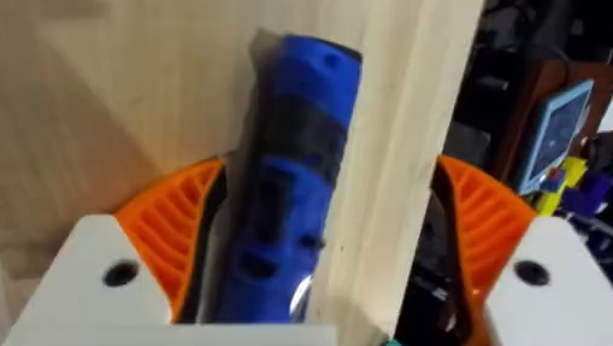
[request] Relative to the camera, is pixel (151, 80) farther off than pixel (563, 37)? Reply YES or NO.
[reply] NO
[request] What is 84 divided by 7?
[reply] 12
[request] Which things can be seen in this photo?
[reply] gripper fingers, blue and black object, wooden surface, screen-like device, yellow and purple items
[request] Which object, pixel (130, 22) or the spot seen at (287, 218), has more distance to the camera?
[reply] The spot seen at (287, 218)
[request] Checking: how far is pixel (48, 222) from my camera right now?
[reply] 16.3cm
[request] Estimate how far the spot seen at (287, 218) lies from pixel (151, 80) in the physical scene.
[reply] 8.0cm
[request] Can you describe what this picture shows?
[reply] An open gripper with orange and white fingers is above a light wooden surface where a blue and black object lies, with a cluttered dark area to the right.
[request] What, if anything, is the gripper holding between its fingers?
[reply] The gripper isn't holding anything; its fingers are open above the table.
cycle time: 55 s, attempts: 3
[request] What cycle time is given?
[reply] 55 s
